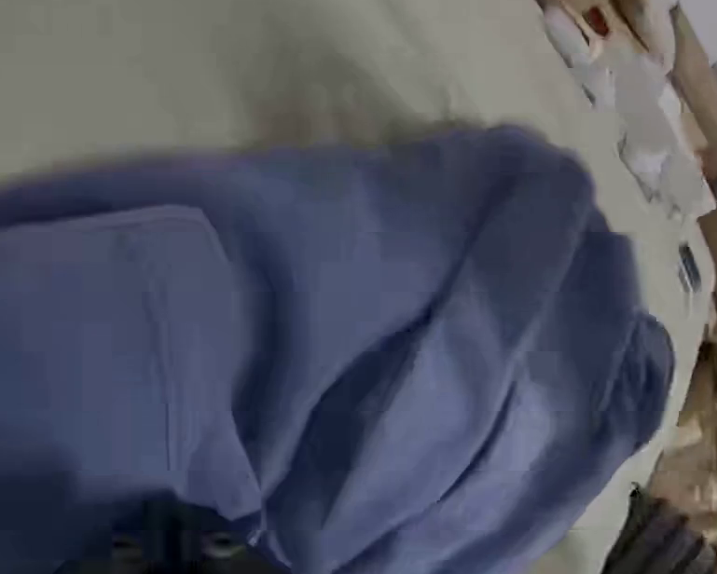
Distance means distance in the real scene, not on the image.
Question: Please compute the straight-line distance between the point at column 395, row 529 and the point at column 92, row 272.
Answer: 10.7 centimetres

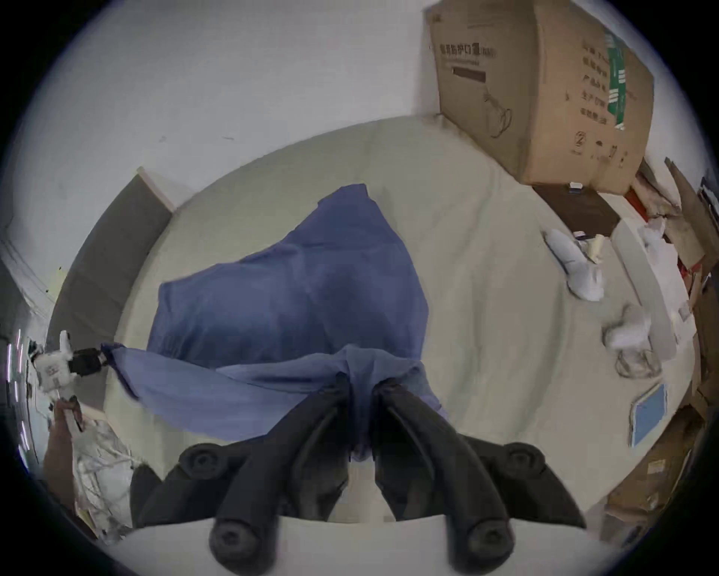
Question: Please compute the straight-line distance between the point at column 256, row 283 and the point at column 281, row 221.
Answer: 16.8 centimetres

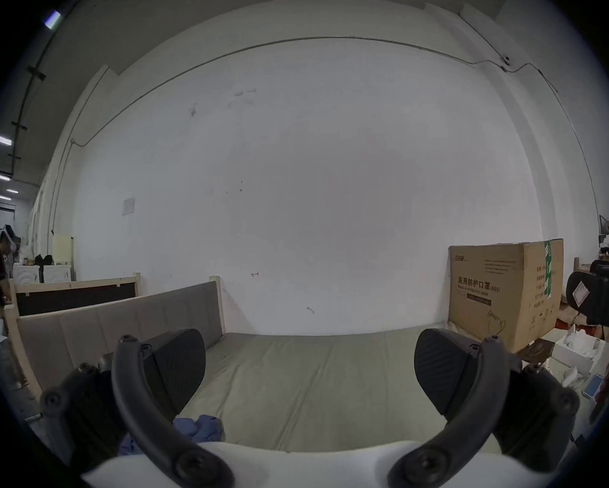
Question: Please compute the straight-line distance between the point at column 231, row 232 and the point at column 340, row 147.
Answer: 89.8 centimetres

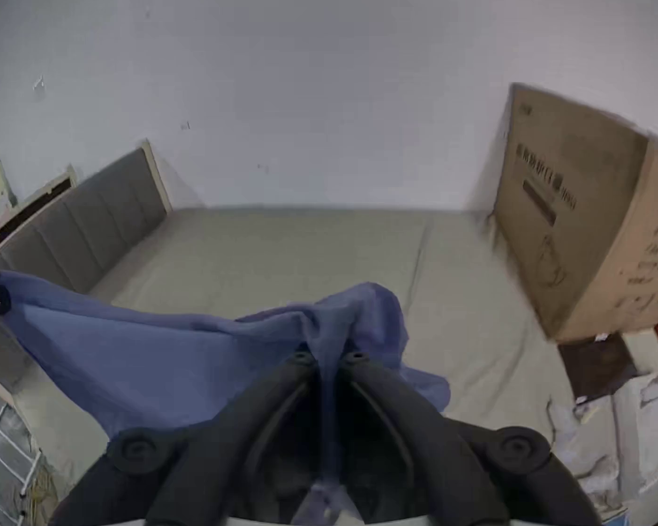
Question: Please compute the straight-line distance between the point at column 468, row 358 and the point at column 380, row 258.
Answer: 38.7 centimetres

